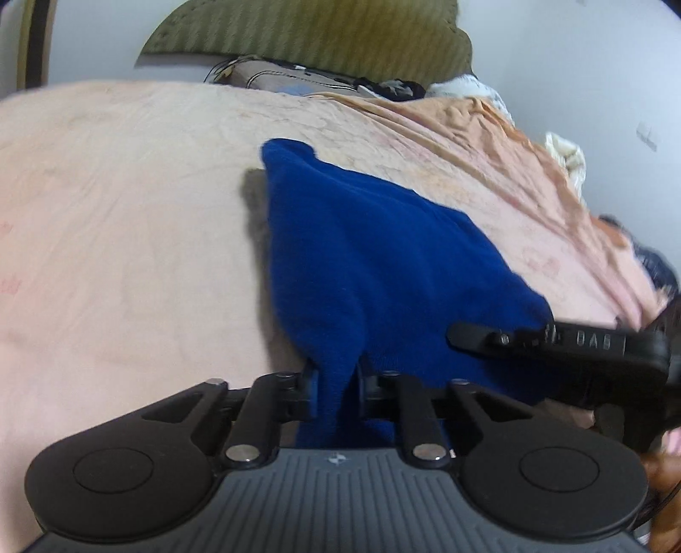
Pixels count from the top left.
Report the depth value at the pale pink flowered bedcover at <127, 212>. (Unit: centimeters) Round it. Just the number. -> 20
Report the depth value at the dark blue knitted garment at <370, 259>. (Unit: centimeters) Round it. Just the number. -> 20
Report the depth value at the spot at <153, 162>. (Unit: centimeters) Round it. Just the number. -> 26
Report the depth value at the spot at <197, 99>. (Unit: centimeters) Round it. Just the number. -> 42
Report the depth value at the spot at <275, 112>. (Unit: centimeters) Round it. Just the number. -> 46
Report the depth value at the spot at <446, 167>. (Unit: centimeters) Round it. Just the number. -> 51
